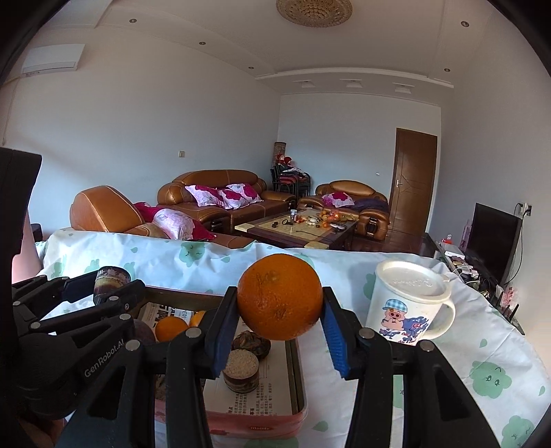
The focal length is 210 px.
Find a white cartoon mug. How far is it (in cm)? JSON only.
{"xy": [410, 293], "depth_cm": 17.4}
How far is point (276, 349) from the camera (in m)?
0.216
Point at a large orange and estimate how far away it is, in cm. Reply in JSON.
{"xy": [280, 296], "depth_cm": 9.5}
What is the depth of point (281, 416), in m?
0.101
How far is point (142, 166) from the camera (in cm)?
210.8
